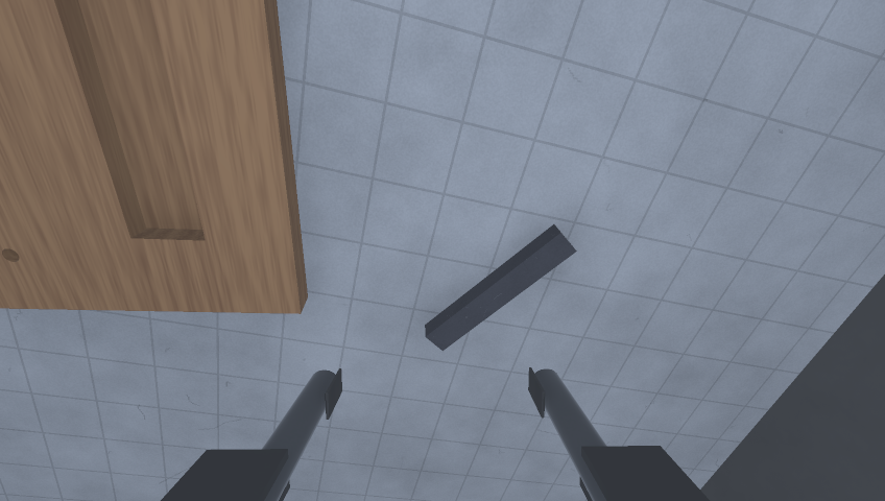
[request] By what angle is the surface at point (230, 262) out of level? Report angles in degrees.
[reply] 0°
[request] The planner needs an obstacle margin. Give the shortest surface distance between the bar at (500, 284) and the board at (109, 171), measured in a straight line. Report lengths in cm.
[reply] 6 centimetres
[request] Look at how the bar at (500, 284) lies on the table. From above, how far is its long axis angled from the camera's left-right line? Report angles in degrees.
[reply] 42°
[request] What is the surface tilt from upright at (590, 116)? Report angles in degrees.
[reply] 90°
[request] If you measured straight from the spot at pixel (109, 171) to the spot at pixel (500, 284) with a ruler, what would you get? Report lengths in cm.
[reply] 15 centimetres
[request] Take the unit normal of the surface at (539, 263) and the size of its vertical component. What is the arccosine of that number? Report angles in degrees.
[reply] 0°
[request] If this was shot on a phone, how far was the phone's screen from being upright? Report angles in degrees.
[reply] 62°
